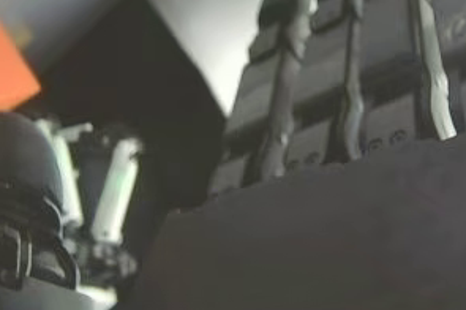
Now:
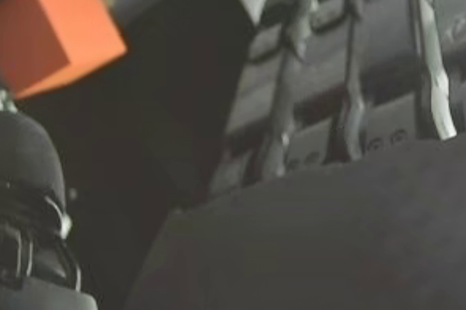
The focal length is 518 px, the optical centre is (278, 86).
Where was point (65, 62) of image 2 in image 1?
out of view
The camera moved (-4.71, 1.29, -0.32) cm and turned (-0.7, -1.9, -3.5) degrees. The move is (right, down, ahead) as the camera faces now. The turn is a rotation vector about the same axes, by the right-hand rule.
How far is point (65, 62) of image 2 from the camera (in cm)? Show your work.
Match in image 1: out of view, so can't triangulate
Depth ≈ 32.9 cm
